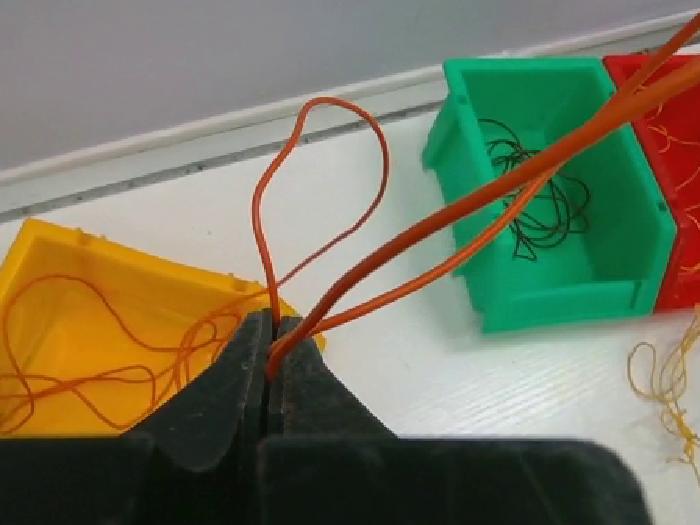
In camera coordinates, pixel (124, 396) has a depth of 35.9 cm.
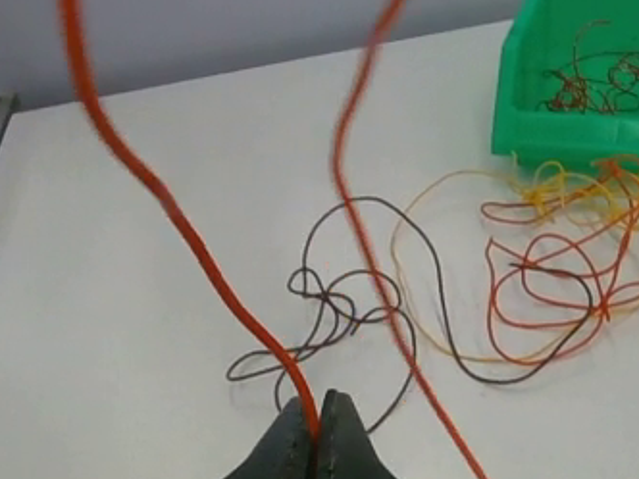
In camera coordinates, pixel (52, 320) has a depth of 46.7 cm.
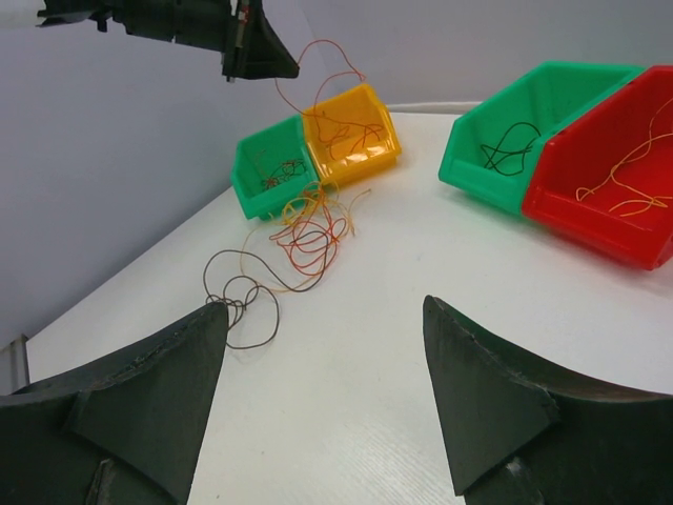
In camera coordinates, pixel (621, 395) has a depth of 6.4 cm.
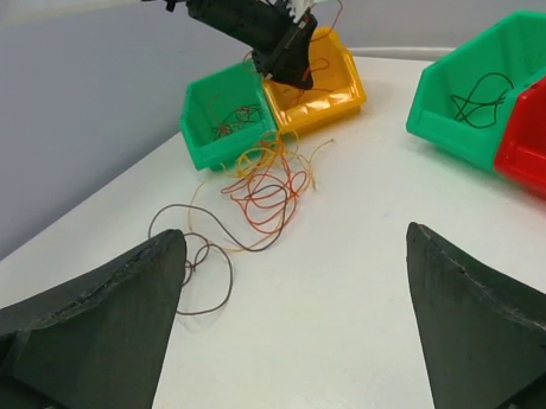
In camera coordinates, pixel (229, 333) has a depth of 42.0 cm.
